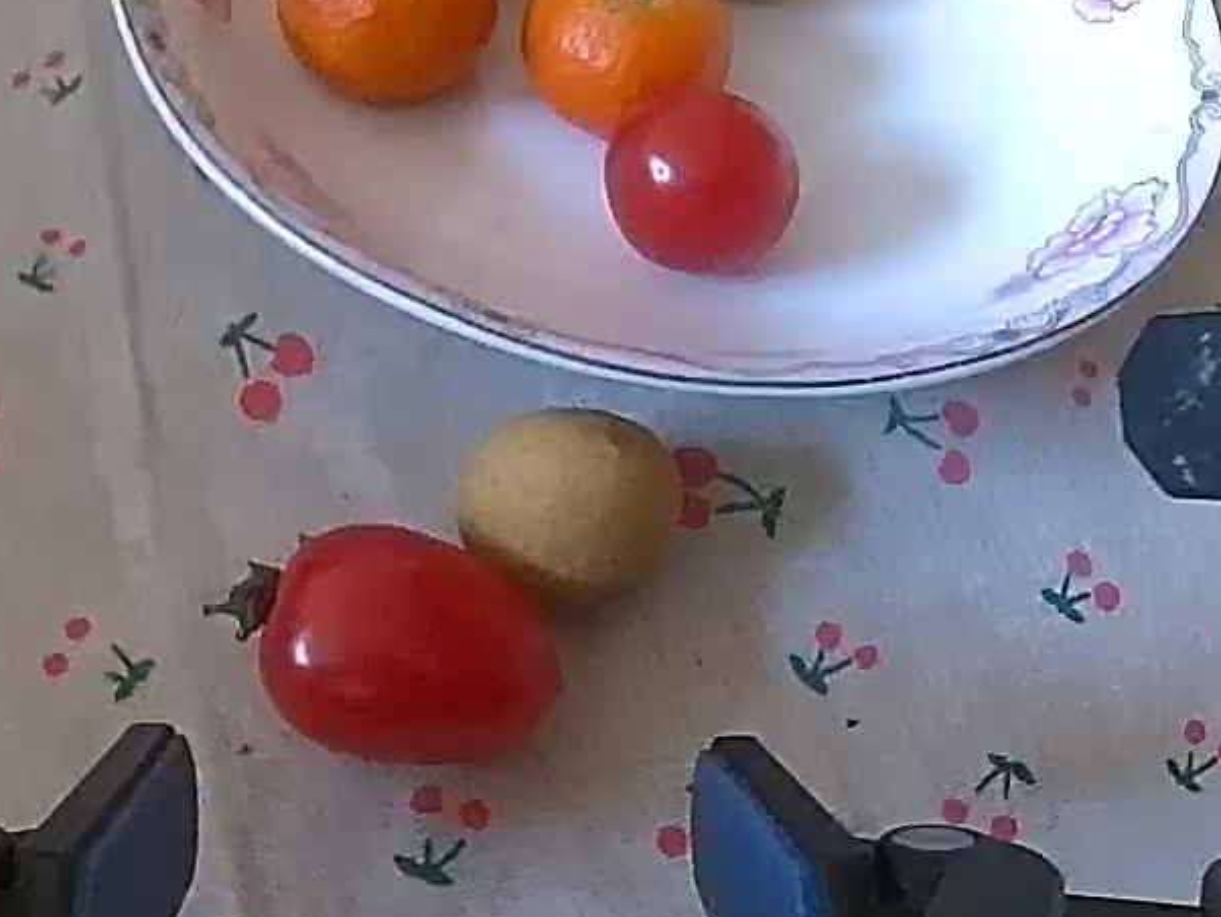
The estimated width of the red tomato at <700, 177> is 2.8cm.
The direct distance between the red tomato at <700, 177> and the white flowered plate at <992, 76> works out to 7.9cm.
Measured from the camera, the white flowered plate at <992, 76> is 25.4cm away.
